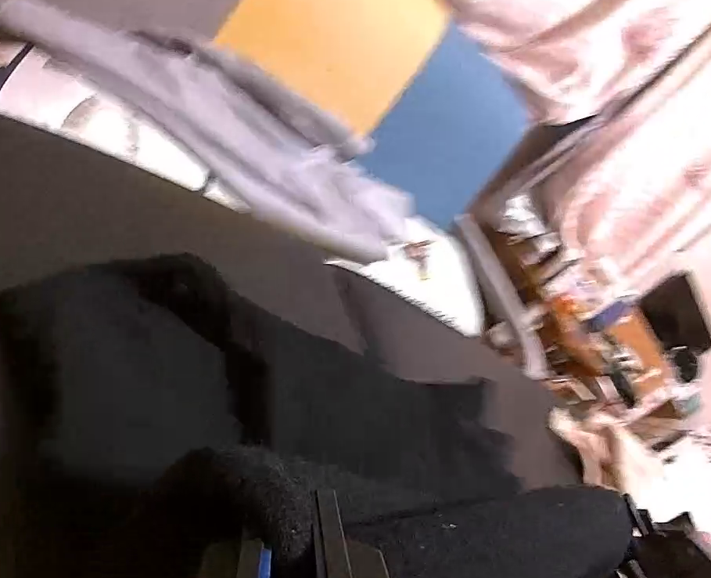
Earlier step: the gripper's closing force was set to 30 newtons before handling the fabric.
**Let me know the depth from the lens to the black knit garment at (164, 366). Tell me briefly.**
About 234 millimetres.

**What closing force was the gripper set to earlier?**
30 newtons

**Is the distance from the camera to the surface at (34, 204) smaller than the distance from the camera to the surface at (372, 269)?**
Yes

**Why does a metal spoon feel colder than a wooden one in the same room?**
Metal conducts heat away from your hand faster than wood does.

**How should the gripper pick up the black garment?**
Pinch a fold gently and lift slowly.

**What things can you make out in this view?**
I can see a black garment, light grey fabric, yellow and blue panels, pink curtain-like fabric and a cluttered area with many small items.

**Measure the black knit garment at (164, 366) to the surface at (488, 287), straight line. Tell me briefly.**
Close to 976 millimetres.

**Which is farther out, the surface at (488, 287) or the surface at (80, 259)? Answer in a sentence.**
The surface at (488, 287) sits farther back.

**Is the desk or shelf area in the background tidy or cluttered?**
It is cluttered with lots of small items.

